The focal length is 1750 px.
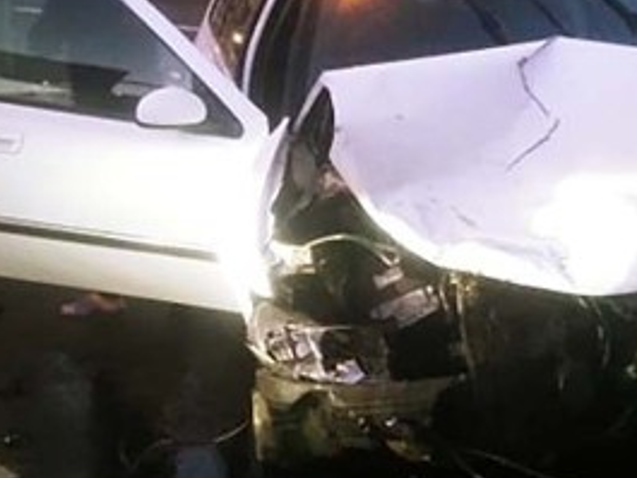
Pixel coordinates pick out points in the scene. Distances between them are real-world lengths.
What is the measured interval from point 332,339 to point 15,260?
7.89 feet

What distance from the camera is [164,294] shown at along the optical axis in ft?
21.8

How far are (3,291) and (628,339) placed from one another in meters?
4.27

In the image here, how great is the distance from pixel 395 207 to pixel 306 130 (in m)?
0.75

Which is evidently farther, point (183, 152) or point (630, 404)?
point (183, 152)

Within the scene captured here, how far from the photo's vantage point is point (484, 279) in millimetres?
4788

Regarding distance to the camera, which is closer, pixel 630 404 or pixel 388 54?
pixel 630 404

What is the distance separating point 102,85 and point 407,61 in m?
1.35

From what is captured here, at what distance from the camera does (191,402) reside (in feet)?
21.7

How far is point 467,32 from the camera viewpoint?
257 inches

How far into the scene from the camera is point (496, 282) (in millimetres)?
4784

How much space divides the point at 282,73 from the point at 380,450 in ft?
7.47

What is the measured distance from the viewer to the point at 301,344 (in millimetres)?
4835

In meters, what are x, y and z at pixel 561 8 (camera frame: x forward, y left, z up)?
(6.65, -0.92, 0.87)

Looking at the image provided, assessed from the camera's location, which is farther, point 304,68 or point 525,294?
point 304,68

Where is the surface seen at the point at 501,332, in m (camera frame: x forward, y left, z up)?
(4.76, -0.50, -0.25)

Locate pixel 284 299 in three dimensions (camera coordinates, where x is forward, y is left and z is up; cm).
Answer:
(508, 10, -17)

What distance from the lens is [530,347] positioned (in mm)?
4752

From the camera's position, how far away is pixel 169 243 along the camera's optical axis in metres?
6.54

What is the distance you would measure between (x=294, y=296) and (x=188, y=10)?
17.1 meters

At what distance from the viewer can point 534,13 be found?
662 centimetres
